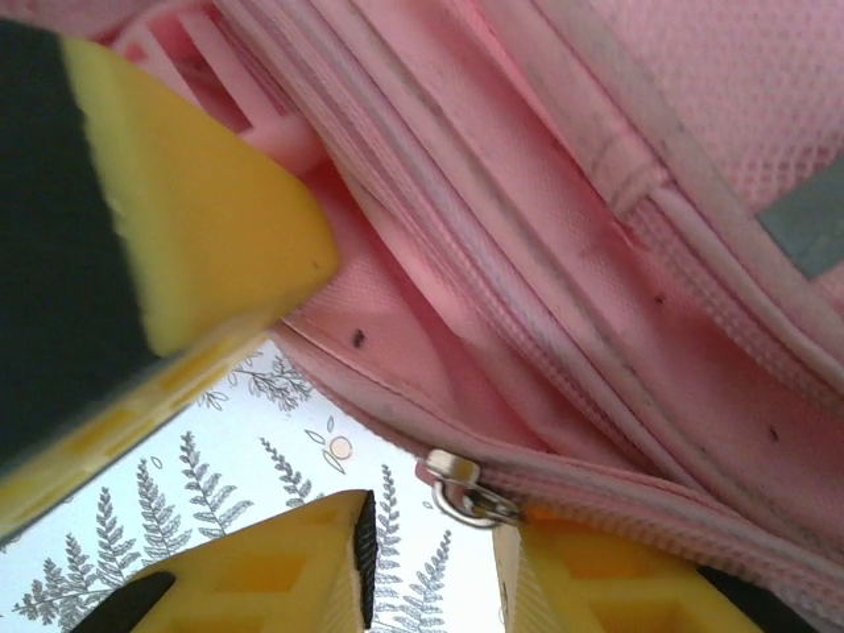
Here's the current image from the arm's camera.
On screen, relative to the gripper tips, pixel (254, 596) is lower.
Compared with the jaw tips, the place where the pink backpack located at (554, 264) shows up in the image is higher.
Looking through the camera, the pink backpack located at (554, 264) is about 3 in away.
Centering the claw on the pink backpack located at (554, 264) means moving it 1 in to the right and 2 in up.
